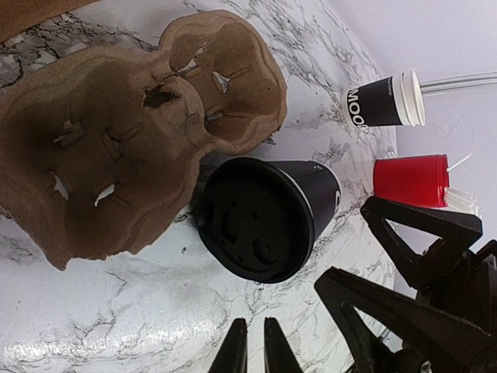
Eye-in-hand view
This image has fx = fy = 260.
The cup stays where it is. Does the round black plastic lid need to be moved left or right to reach it?
right
Moving the round black plastic lid toward the cup: up or down, as seen in the picture?
up
Is the round black plastic lid closer to the camera or farther from it than the cup?
closer
